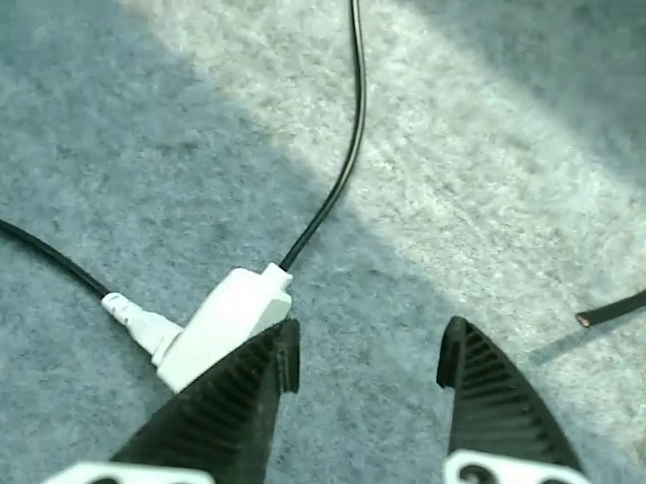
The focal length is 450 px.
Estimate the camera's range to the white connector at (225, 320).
Roughly 15.3 cm.

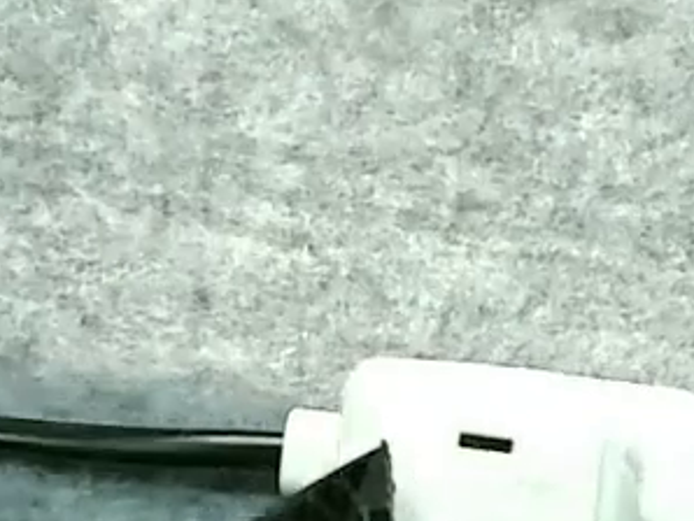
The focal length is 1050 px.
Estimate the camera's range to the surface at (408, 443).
Roughly 13.4 cm.

